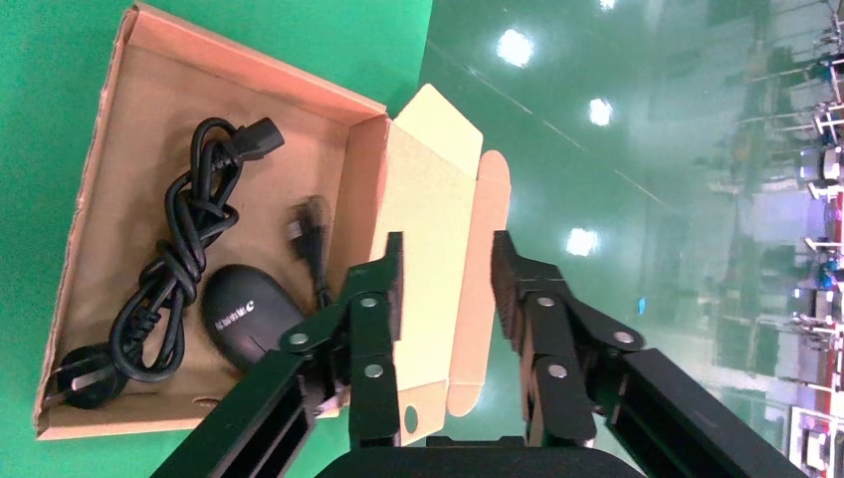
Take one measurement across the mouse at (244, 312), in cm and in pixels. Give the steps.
Actual span ≈ 6.1 cm
Edges: (214, 343), (276, 281)
Span in the image = √((276 - 214)² + (343 - 281)²) = 88 px
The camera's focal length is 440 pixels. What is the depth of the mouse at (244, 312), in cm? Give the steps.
Distance = focal length · actual span / span in the image = 440 · 6.1 / 88 = 30.5 cm
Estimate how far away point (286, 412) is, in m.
0.093
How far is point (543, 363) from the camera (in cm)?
9.4
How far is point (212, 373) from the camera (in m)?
0.314
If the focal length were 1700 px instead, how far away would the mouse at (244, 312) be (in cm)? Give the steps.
Distance = focal length · actual span / span in the image = 1700 · 6.1 / 88 = 117.8 cm
